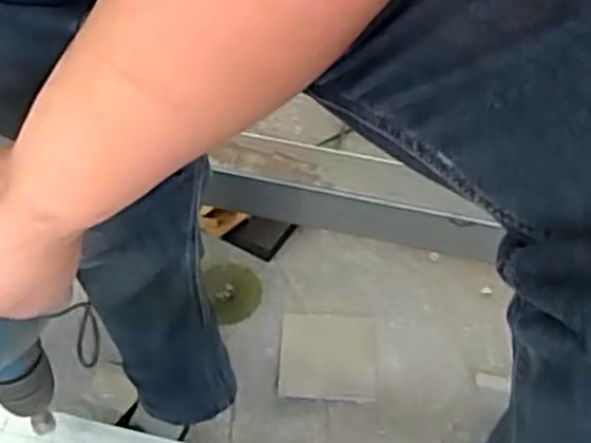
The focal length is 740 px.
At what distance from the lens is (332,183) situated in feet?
3.229

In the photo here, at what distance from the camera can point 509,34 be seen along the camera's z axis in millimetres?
205

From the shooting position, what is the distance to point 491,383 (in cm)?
115.5

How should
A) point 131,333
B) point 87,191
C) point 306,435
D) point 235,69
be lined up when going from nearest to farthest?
point 235,69 → point 87,191 → point 131,333 → point 306,435

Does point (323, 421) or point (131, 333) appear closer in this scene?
point (131, 333)

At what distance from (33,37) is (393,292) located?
943mm

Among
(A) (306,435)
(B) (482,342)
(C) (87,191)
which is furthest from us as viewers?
(B) (482,342)

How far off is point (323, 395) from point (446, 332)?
240 mm

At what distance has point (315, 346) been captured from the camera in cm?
119.8

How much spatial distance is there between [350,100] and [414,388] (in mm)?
918

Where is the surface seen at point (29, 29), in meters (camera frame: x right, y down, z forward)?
(-0.150, -0.108, 0.416)

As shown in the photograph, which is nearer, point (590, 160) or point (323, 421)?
point (590, 160)

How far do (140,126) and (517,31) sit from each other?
145 millimetres

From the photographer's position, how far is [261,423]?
110.8 cm

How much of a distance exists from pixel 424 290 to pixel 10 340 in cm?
94.0

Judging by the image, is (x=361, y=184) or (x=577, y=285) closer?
(x=577, y=285)

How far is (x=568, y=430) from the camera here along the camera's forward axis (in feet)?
0.880

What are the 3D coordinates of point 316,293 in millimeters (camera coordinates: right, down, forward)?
(35, 123, 1267)

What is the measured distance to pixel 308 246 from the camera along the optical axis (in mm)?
1327

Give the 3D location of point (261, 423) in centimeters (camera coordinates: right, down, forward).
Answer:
(-5.1, 30.1, 110.8)

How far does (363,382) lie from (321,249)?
0.266 meters

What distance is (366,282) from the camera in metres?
1.291

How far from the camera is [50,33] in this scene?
1.342 ft
